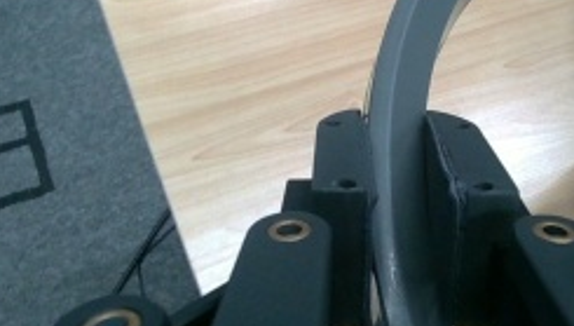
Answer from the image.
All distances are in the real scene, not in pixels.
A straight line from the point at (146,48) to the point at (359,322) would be 15.8 inches long.
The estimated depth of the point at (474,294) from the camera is 3.2 inches.
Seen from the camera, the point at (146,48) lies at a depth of 17.6 inches.
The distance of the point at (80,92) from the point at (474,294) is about 45.9 inches.
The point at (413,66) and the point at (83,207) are 40.3 inches apart.
